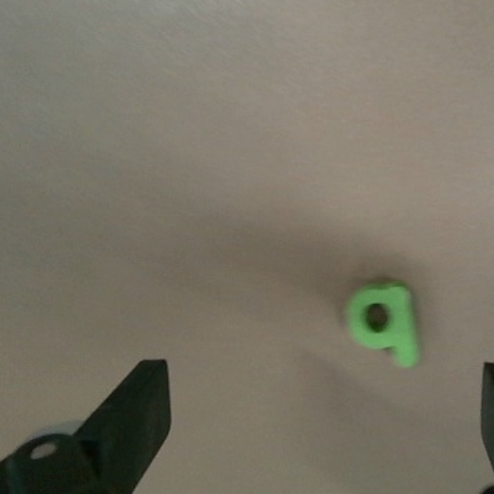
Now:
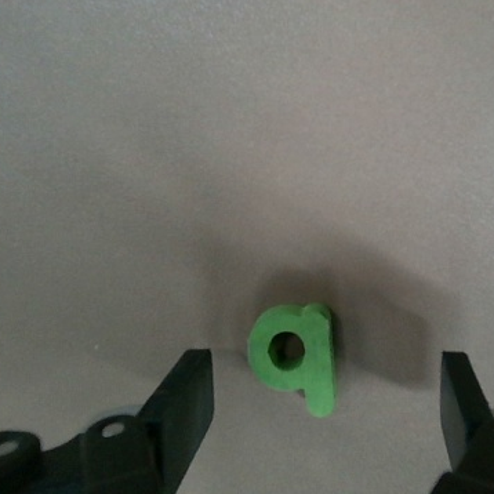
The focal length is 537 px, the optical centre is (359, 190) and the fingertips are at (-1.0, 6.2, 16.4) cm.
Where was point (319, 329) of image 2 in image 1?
[402, 299]
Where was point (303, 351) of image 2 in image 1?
[389, 317]
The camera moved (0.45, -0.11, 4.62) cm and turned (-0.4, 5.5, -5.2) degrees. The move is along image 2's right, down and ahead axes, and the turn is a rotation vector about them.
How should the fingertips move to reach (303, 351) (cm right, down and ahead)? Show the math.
Same point in image 1: (389, 317)
Lens distortion: small
Corrected for the turn = (389, 317) rotated by (0.4, -5.5, 5.2) degrees = (326, 313)
Parallax in y = 313 - 351 = -38 px
Pixels from centre = 313 - 190 = 123 px
Depth = (focal length * move down - pixels from centre * move ahead) / parallax = (537 * (-0.11) - 123 * 4.62) / (-38) = (-59.07 - 568.26) / (-38) = -627.33 / (-38) = 16.5 cm
Right of the camera = (x - centre x) * depth / focal length = (303 - 359) * 16.5 / 537 = -1.7 cm
Down from the camera = (y - centre y) * depth / focal length = (351 - 190) * 16.5 / 537 = 4.9 cm
Offset = (right, down, depth) - fingertips = (-1.7, 4.9, 16.5) - (-1.0, 6.2, 16.4) = (-0.7, -1.3, 0.1) cm
Would the fingertips close on that exact spot? maybe
